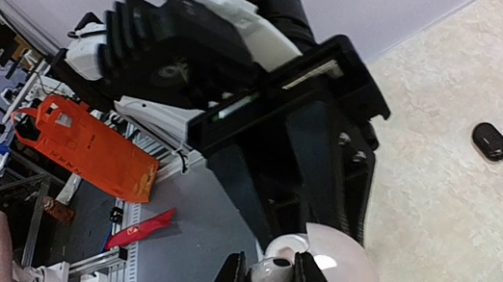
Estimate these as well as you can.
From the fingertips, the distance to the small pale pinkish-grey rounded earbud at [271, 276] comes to 1.0 centimetres.
